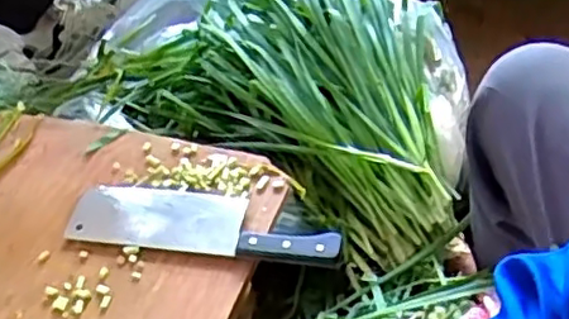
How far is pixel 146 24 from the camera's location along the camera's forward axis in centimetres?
117.0

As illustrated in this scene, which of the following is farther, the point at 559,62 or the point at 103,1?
the point at 103,1

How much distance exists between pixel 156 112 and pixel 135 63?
100 mm

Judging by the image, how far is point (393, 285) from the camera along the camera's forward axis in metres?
0.771

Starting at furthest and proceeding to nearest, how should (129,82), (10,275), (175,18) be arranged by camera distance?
(175,18) > (129,82) > (10,275)

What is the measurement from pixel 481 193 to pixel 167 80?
1.644 feet

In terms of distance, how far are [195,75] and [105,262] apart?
1.116 feet

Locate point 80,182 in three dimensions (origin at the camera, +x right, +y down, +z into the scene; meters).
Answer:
(-0.211, 0.024, 0.797)

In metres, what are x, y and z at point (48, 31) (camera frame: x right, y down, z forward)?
(-0.369, -0.201, 1.207)

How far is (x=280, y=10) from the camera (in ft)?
3.110

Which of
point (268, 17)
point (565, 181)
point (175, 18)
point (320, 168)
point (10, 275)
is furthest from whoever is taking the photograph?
point (175, 18)

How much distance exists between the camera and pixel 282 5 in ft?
3.137

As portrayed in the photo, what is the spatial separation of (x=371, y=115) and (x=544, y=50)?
0.840 ft

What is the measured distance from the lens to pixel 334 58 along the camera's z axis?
34.71 inches

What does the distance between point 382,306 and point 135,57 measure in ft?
1.818

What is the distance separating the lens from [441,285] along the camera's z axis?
28.29 inches

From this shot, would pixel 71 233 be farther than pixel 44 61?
No

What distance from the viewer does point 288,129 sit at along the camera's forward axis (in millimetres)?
851

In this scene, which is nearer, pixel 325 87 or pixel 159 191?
pixel 159 191

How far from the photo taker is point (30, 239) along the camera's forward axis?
0.755m

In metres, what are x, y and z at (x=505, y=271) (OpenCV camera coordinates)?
(0.102, 0.052, 0.343)

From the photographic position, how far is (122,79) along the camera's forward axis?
1034mm

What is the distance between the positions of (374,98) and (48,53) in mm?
622
